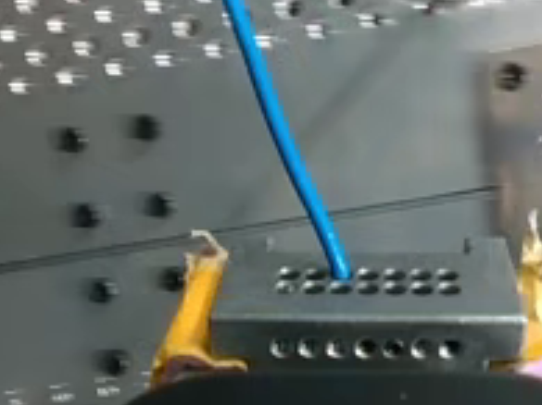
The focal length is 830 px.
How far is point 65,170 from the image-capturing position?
34.3cm

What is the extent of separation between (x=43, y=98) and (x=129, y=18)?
0.156 ft

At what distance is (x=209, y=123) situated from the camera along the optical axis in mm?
327

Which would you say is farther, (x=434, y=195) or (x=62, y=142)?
(x=62, y=142)

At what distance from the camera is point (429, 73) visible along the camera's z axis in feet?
1.001

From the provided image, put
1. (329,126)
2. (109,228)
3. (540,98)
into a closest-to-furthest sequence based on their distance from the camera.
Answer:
(540,98), (329,126), (109,228)

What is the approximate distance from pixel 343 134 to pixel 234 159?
0.143 feet

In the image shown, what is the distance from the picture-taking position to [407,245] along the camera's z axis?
1.027 ft

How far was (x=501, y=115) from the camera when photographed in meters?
0.297

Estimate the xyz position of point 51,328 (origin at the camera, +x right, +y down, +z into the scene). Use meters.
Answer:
(-0.089, 0.052, 0.352)

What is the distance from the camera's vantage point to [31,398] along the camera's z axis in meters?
0.357

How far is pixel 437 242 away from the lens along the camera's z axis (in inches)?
12.20

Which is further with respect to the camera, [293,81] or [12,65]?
[12,65]

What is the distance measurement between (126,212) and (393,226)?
4.19 inches

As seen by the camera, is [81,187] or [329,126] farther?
[81,187]

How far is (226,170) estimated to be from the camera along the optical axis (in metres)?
0.327

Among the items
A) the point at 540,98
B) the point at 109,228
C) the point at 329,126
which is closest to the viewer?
the point at 540,98

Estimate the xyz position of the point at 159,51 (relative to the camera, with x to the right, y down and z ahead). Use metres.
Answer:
(-0.042, -0.058, 0.329)

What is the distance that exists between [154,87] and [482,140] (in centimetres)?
12.8

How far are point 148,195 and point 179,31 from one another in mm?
65

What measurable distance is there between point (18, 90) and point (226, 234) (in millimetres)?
101

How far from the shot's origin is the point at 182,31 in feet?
1.082

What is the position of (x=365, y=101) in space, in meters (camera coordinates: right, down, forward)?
(0.035, -0.038, 0.312)
